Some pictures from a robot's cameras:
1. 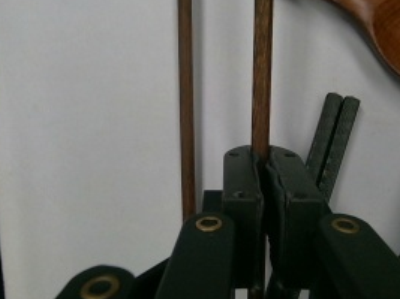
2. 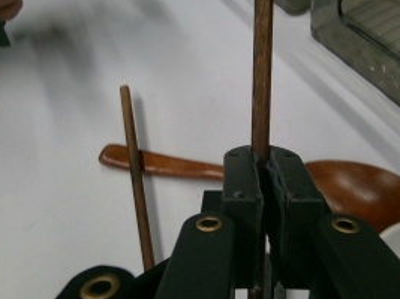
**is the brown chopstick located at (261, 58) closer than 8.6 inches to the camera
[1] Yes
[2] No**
1

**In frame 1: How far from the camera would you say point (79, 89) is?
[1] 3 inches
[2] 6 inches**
2

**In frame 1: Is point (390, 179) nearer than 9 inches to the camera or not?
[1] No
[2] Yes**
2

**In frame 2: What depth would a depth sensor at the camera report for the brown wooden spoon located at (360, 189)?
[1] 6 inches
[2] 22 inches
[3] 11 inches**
1

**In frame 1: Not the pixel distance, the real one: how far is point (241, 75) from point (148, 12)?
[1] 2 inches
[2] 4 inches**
1

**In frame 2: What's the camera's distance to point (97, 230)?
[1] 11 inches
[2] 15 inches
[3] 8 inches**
3

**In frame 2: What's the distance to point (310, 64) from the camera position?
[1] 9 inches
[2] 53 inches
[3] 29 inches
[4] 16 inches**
1

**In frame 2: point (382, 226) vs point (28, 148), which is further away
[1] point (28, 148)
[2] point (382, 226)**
1

